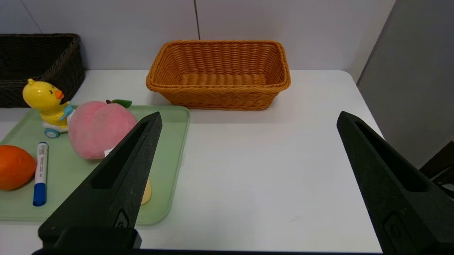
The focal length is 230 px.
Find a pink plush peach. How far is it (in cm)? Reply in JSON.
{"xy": [103, 121], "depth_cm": 39.4}
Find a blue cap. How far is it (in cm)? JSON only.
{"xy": [40, 186], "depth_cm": 39.1}
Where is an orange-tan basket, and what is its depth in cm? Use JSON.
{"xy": [210, 74], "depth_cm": 60.7}
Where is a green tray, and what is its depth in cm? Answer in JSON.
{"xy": [70, 168], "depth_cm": 43.0}
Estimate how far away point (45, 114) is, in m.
0.45
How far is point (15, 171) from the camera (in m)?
0.37
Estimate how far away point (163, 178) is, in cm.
41.0
